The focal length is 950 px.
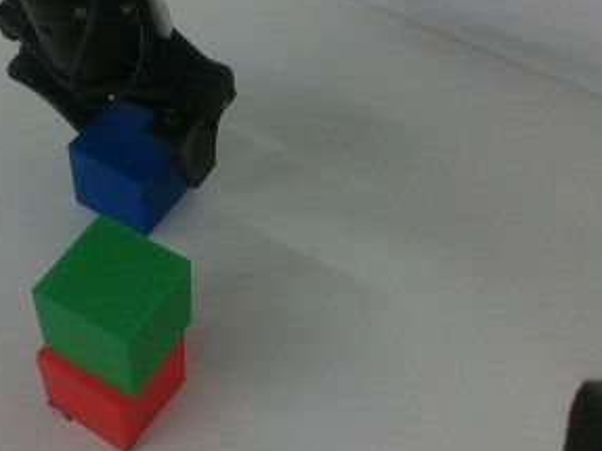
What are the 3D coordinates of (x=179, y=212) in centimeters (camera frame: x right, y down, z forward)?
(-7.2, -0.7, 55.6)

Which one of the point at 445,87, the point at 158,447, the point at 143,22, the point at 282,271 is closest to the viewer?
the point at 143,22

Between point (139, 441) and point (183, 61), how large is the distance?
0.187 m

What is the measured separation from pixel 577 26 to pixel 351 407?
295mm

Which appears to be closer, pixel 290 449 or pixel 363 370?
pixel 290 449

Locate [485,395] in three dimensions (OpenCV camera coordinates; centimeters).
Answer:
(9.5, 8.8, 50.5)

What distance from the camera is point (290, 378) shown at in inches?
19.51

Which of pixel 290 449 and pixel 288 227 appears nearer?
pixel 290 449

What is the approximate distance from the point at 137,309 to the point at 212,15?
33.7 cm

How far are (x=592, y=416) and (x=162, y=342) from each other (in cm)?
32.5

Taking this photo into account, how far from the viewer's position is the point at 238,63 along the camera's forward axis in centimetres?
64.5

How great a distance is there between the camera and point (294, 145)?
602 mm

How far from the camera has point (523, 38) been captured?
0.645m

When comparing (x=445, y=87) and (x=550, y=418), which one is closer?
(x=550, y=418)

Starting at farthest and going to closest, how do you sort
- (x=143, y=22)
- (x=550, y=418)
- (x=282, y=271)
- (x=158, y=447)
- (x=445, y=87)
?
(x=445, y=87)
(x=282, y=271)
(x=550, y=418)
(x=158, y=447)
(x=143, y=22)

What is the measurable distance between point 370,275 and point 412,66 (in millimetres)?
188

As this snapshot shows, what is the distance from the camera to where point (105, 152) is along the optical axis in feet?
1.652

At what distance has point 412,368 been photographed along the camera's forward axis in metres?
0.509

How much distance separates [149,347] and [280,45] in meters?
0.316

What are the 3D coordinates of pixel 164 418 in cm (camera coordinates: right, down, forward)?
(-6.8, 9.7, 47.2)

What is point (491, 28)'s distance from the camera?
651 millimetres

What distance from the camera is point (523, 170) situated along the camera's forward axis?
24.15 inches

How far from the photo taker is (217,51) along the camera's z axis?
650mm
